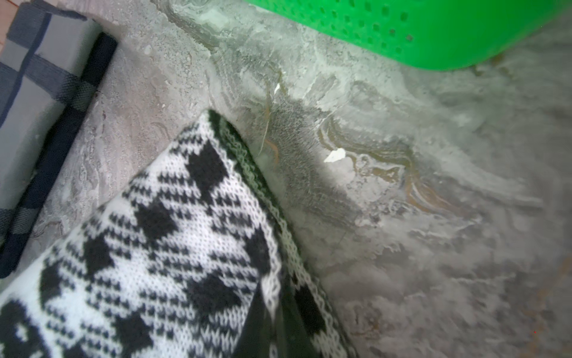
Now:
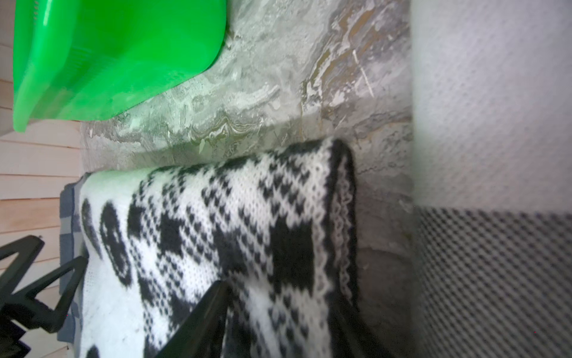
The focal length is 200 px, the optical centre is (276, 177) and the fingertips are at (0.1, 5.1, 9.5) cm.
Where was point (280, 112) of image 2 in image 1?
[521, 238]
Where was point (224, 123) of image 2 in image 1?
[400, 165]
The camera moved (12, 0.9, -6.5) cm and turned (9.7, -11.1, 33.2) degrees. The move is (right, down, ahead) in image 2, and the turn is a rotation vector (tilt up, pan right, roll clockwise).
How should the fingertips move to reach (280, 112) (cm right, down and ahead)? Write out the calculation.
Same point in image 1: (521, 238)
Lens distortion: small
Corrected for the turn = (521, 238) rotated by (-9.7, 11.1, -33.2) degrees = (653, 88)
Shift in x = 653 - 280 = 373 px
Pixels from centre = 653 - 276 = 377 px
Depth = (focal length * move right - pixels from centre * move ahead) / shift = (200 * 12 - 377 * (-6.5)) / 373 = (2400 - (-2450.5)) / 373 = 4850.5 / 373 = 13.0 cm
Right of the camera ~ 0.3 cm
Down from the camera ~ -3.9 cm
From the fingertips = (right, down, depth) - fingertips = (0.3, -3.9, 13.0) - (0.1, 5.1, 9.5) = (0.2, -9.0, 3.5) cm
Is that point where the fingertips would close? no
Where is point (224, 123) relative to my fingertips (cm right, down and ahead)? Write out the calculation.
Same point in image 1: (400, 165)
Lens distortion: small
Corrected for the turn = (400, 165) rotated by (-9.7, 11.1, -33.2) degrees = (433, 112)
Shift in x = 433 - 224 = 209 px
Pixels from centre = 433 - 276 = 157 px
Depth = (focal length * move right - pixels from centre * move ahead) / shift = (200 * 12 - 157 * (-6.5)) / 209 = (2400 - (-1020.5)) / 209 = 3420.5 / 209 = 16.4 cm
Right of the camera ~ -4.2 cm
Down from the camera ~ -4.1 cm
From the fingertips = (right, down, depth) - fingertips = (-4.2, -4.1, 16.4) - (0.1, 5.1, 9.5) = (-4.3, -9.2, 6.9) cm
Is that point where the fingertips would close? no
